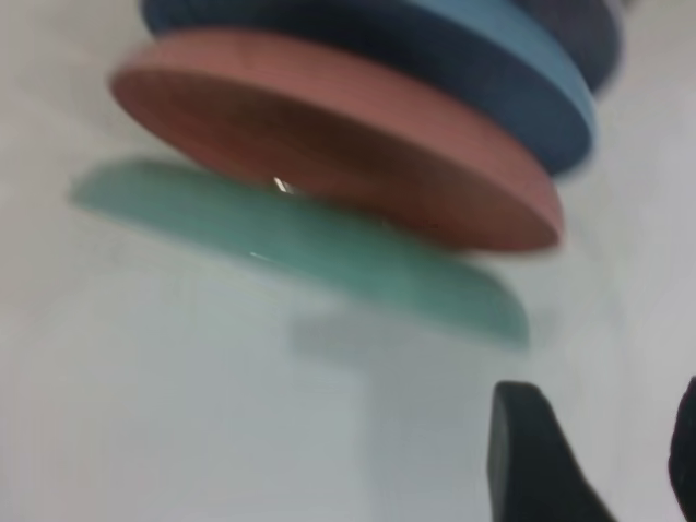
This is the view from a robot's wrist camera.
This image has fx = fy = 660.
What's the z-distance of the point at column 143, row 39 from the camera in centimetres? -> 40.7
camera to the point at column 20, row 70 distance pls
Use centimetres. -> 39.9
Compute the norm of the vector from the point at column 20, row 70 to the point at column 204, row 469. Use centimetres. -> 26.4
